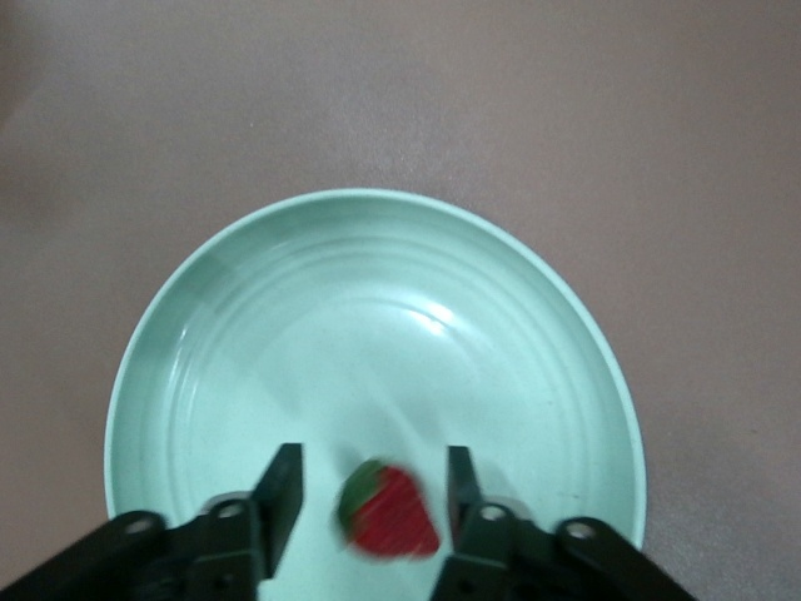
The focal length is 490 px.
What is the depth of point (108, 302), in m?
0.23
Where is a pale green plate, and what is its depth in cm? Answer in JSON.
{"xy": [376, 313], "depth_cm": 19.5}
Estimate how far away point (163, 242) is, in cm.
22.2
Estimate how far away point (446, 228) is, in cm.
17.8
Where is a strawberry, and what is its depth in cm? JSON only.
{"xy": [391, 511], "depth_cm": 16.8}
